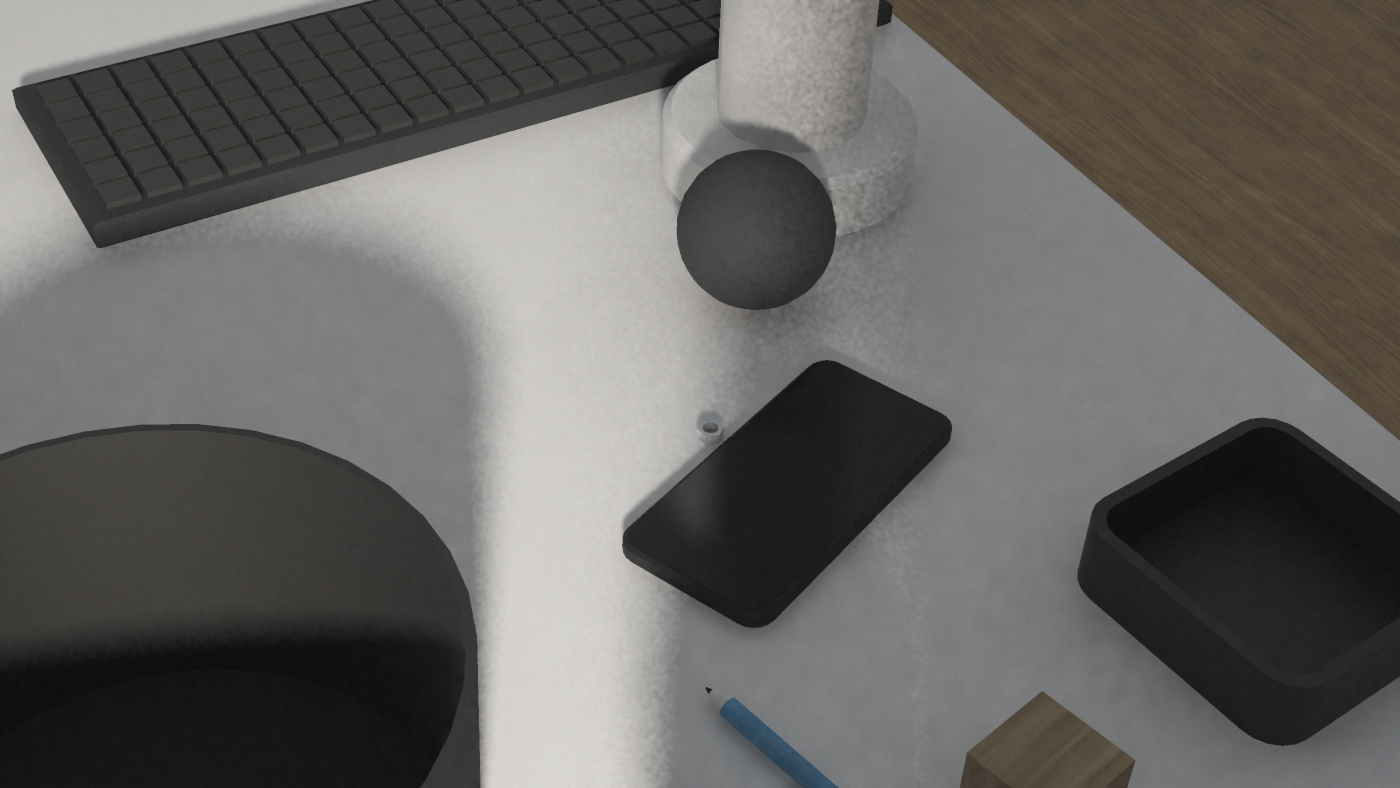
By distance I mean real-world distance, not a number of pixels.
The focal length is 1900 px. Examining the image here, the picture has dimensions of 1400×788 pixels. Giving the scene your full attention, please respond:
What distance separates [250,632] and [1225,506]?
1.235 feet

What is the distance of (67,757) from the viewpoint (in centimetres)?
63.6

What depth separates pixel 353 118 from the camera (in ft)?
2.98

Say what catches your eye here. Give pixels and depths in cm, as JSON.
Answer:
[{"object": "phone", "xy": [786, 492], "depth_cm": 73.9}, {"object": "ball", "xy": [756, 229], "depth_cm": 78.9}]

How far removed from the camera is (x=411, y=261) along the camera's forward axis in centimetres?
85.4

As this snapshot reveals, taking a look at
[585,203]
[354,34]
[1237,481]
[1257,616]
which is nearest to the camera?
[1257,616]

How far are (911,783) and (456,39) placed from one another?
49.0cm

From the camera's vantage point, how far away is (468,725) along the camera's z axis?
0.52m

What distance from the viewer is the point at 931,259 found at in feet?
2.85

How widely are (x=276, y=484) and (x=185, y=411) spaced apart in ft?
0.61

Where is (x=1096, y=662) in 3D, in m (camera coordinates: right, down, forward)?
(0.144, 0.098, 0.690)

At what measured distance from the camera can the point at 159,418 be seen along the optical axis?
770 millimetres

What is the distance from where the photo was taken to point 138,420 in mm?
769

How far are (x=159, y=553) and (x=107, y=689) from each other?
63 mm

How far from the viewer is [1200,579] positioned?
0.72m

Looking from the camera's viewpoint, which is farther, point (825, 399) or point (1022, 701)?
point (825, 399)

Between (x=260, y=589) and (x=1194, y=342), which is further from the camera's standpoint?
(x=1194, y=342)

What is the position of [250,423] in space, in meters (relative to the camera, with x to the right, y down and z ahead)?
(-0.182, 0.012, 0.770)
